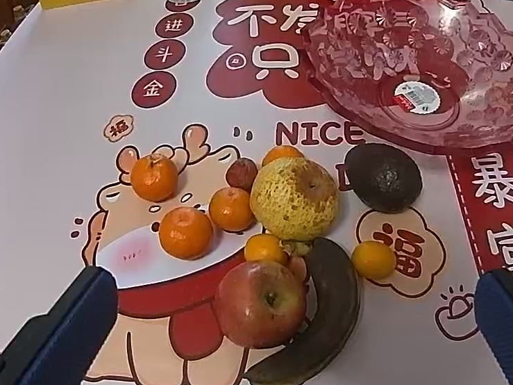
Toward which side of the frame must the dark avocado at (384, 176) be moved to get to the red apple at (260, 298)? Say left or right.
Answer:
Left.
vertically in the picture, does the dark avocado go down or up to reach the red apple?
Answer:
Down.
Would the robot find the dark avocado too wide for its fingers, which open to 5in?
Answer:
No.
